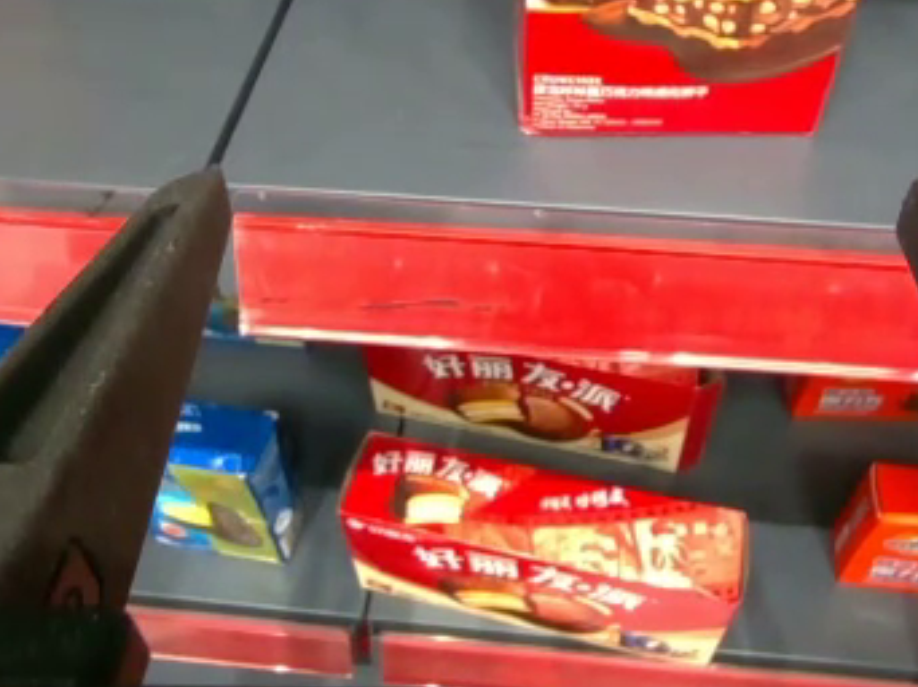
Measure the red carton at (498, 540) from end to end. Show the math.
Physical size ≈ 23.6 cm
Opposite edges: (342, 507), (738, 593)
Size in pixels = √((738 - 342)² + (593 - 507)²) = 405 px
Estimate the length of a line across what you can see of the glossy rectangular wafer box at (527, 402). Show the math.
Physical size ≈ 25.3 cm
Opposite edges: (370, 387), (709, 421)
Size in pixels = √((709 - 370)² + (421 - 387)²) = 341 px
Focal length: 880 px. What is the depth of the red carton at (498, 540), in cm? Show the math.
Distance from the camera = focal length × physical size / size in pixels = 880 × 23.6 / 405 = 51.3 cm
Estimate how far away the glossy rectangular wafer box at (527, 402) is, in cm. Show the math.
Distance from the camera = focal length × physical size / size in pixels = 880 × 25.3 / 341 = 65.3 cm
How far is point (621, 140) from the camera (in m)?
0.302
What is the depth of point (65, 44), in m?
0.343
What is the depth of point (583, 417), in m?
0.631
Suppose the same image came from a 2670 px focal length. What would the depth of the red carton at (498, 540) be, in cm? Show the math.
Distance from the camera = focal length × physical size / size in pixels = 2670 × 23.6 / 405 = 155.6 cm
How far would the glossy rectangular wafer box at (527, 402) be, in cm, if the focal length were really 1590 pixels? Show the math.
Distance from the camera = focal length × physical size / size in pixels = 1590 × 25.3 / 341 = 118.0 cm
